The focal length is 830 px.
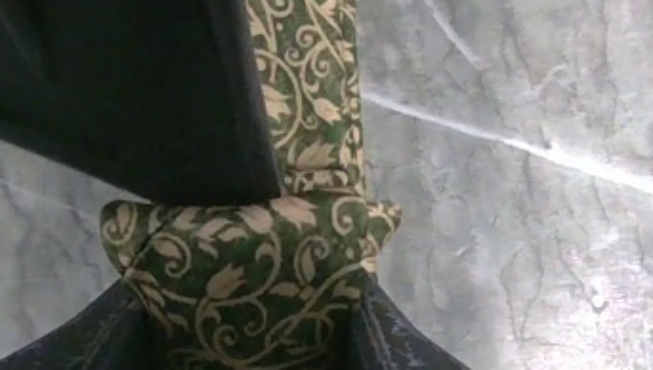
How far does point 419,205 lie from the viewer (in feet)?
0.52

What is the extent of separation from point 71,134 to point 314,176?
57mm

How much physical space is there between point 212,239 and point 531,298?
0.07 meters

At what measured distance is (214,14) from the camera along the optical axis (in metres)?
0.09

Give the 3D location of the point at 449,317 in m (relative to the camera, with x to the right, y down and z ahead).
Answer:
(0.023, 0.025, 0.159)

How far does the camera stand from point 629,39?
161mm

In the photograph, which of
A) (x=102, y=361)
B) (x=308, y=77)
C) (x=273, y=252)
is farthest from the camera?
(x=308, y=77)

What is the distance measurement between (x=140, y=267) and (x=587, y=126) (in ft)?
0.30

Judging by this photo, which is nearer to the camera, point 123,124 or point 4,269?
point 123,124

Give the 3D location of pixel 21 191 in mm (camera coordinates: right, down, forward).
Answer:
(-58, 1, 155)

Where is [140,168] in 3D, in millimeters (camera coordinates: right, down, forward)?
(-24, -2, 106)

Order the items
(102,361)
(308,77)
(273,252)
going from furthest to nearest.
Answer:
1. (308,77)
2. (273,252)
3. (102,361)

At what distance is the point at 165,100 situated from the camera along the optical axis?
0.10 m

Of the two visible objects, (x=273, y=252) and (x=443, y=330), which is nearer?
(x=273, y=252)

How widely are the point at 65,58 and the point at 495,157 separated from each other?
0.301ft

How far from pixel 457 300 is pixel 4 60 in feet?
0.32

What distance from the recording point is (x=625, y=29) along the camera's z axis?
161 mm

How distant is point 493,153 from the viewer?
15.9cm

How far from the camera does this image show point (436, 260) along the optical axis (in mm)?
159

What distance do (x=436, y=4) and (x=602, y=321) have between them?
0.07 m

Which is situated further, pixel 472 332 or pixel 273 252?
pixel 472 332

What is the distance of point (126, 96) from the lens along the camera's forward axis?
97 mm

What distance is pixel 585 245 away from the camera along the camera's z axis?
6.30 inches
